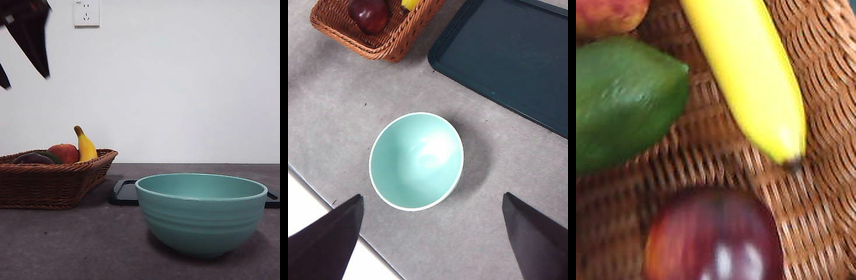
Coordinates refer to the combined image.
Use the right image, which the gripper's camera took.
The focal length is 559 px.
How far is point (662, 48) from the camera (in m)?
0.31
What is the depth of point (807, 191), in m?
0.30
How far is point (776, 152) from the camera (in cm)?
26.8
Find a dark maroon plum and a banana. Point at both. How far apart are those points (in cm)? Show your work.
Dark maroon plum: pixel (713, 253), depth ≈ 23.7 cm
Banana: pixel (729, 10), depth ≈ 27.1 cm
Offset across the image ≈ 11.3 cm
Depth offset = 27.1 − 23.7 = 3.4 cm
Distance = √(offset across the image² + depth offset²) = √(11.3² + 3.4²) = 11.8 cm
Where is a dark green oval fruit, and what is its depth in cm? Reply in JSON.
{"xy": [597, 104], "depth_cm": 24.5}
